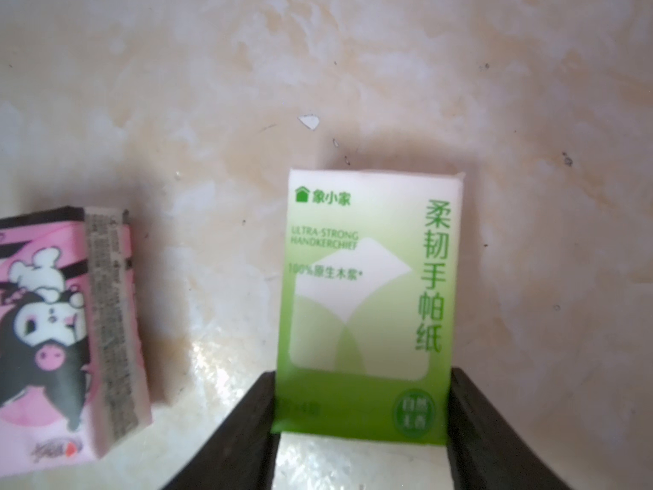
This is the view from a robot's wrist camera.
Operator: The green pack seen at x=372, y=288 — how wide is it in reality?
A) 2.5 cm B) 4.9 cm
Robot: B) 4.9 cm
